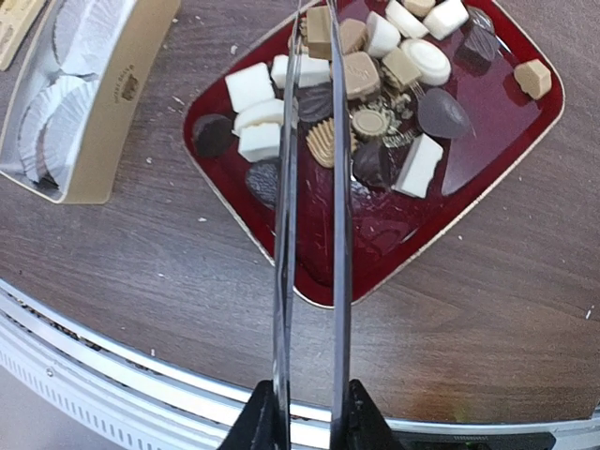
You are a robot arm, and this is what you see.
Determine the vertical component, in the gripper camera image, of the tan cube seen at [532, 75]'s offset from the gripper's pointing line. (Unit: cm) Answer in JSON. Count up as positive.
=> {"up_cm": 11.3}
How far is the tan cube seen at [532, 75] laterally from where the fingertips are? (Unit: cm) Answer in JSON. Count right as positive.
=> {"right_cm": 15.3}
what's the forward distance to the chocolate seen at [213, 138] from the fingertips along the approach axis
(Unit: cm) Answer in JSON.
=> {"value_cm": 13.3}
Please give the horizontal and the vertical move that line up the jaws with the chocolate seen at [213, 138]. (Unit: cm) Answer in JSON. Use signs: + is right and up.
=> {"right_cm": -6.0, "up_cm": 5.9}
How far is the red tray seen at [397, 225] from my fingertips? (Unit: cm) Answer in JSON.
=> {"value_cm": 13.0}
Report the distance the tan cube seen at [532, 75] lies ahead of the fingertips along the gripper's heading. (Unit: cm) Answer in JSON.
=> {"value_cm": 12.7}
